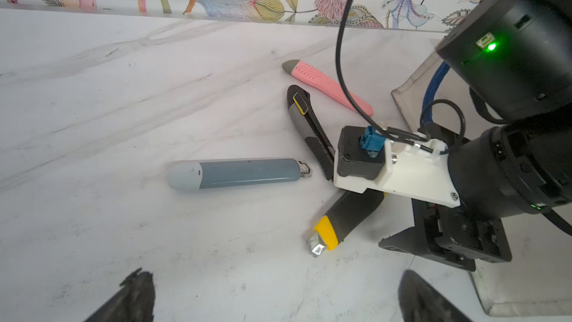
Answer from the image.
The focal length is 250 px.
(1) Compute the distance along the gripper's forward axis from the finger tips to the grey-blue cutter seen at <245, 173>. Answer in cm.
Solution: ~17.1 cm
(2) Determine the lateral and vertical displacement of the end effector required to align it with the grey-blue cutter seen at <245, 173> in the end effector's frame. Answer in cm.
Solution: 3.7 cm to the left; 6.2 cm down
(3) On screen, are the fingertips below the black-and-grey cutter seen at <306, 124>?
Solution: yes
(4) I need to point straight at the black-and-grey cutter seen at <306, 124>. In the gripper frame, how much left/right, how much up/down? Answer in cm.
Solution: 3.8 cm to the right; 3.8 cm down
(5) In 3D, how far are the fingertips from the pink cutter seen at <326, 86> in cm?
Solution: ~33.3 cm
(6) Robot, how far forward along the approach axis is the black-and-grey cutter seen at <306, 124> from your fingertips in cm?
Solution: ~24.3 cm
